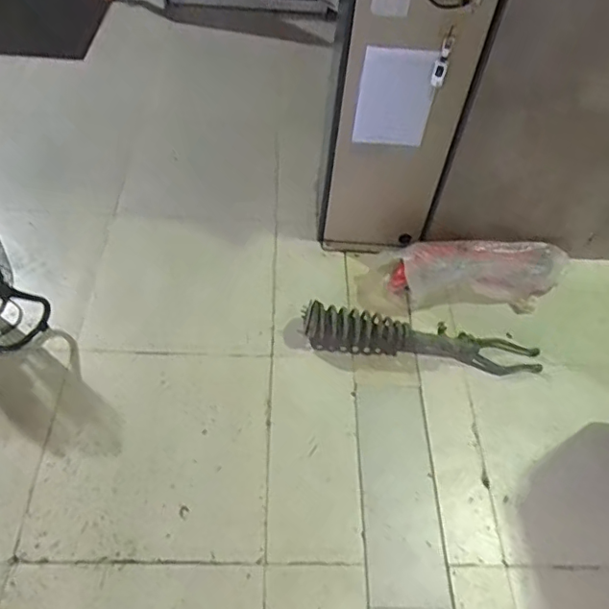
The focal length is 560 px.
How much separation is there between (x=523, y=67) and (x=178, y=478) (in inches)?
54.04

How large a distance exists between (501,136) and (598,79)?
0.901 feet

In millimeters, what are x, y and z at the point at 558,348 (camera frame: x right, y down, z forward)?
(776, 133, 1708)

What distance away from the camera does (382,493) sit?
4.716 ft

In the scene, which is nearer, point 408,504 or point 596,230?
point 408,504

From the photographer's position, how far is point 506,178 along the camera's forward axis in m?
1.72

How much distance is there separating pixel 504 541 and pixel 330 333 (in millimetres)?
706

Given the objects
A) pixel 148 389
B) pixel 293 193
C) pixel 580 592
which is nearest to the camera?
pixel 580 592

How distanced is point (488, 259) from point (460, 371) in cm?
39.4

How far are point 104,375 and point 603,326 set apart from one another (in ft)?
5.01

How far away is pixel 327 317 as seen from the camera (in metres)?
1.67

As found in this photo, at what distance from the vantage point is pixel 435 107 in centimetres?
152.2

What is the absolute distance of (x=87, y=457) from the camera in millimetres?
1457

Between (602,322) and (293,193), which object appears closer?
(602,322)

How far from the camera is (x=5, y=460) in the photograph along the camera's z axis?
4.705 feet

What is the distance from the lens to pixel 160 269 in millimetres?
1831

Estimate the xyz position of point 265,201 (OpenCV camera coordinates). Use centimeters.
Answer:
(-14.1, -37.4, 202.4)

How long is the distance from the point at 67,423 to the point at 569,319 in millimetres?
1535

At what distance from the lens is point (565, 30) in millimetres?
1379

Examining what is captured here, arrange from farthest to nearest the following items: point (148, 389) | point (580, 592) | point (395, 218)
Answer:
point (395, 218) > point (148, 389) > point (580, 592)

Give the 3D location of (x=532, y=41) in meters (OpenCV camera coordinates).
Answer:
(0.565, -0.651, 1.386)

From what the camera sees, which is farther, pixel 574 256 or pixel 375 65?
pixel 574 256

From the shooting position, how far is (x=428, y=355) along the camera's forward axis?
1691mm
